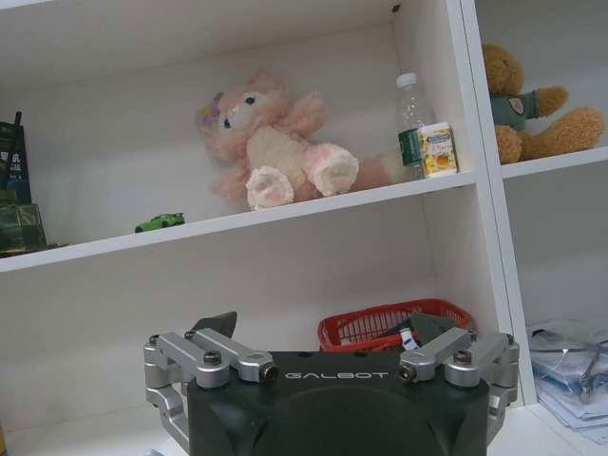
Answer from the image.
does pixel 63,354 sit closer to the lens than pixel 420,102 does
(yes/no) No.
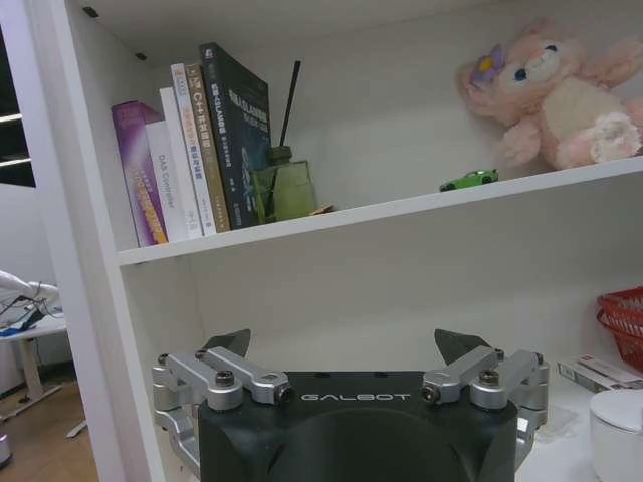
does pixel 455,196 sit closer to the lens than pixel 49,116 does
(yes/no) Yes.
